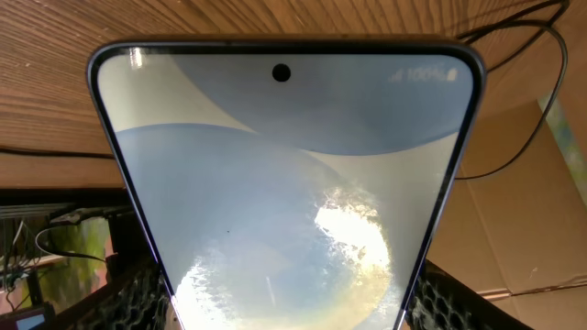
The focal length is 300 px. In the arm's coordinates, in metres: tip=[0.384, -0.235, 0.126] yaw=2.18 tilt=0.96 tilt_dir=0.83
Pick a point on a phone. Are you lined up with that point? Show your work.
Phone: at (288, 140)
Going straight down, the gripper lands at: (291, 270)
Gap right in the image ≈ 0.010 m
Gap up in the image ≈ 0.035 m
Image right, in the arm's axes = (cos(yaw), sin(yaw)) = (cos(2.18), sin(2.18)) = (-0.572, 0.820)
Image up, in the arm's axes = (-sin(yaw), cos(yaw)) = (-0.820, -0.572)
Move = gap right × image right + gap up × image up = 0.010 × (-0.572, 0.820) + 0.035 × (-0.820, -0.572) = (-0.034, -0.012) m
Goal = tip + move = (0.384, -0.235) + (-0.034, -0.012) = (0.350, -0.247) m
Length of the move = √((-0.034)² + (-0.012)²) = 0.036 m
Lined up (within 0.02 m)? 0.036 ≥ 0.02, so no
